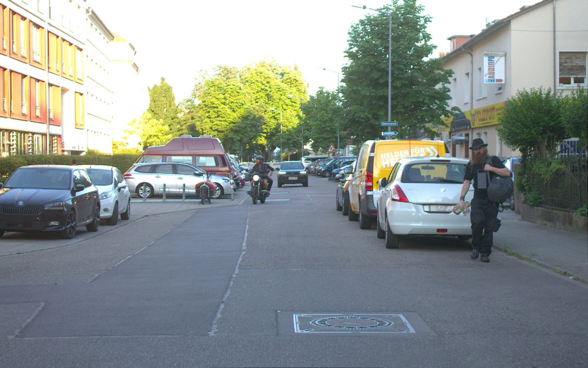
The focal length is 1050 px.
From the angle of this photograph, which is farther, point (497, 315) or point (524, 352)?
point (497, 315)

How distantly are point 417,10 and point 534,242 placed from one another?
36.1m

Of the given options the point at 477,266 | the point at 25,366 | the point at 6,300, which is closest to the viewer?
the point at 25,366

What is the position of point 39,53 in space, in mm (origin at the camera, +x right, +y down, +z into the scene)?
(-15748, -7852, 65520)

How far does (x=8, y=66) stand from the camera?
191 ft

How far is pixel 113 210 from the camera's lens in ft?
83.7

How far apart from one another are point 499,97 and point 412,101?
5.35 meters

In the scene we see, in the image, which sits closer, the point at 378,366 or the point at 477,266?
the point at 378,366

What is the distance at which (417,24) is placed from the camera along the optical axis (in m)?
52.7

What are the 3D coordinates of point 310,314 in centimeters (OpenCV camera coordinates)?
(17, 124, 978)

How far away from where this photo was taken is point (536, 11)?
48708mm

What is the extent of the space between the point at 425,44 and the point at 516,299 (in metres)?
42.3

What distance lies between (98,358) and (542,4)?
4677 cm

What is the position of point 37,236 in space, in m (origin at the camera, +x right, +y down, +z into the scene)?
(-5.13, 1.13, 21.19)

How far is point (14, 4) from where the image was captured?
197 ft

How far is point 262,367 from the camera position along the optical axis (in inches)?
289

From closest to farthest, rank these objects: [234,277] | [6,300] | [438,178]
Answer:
[6,300] → [234,277] → [438,178]

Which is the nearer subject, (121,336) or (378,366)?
(378,366)

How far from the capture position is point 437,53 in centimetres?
5343

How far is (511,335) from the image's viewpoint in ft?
28.7

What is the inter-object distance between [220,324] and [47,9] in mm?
61506

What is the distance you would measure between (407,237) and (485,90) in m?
42.4

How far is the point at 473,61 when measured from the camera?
202ft
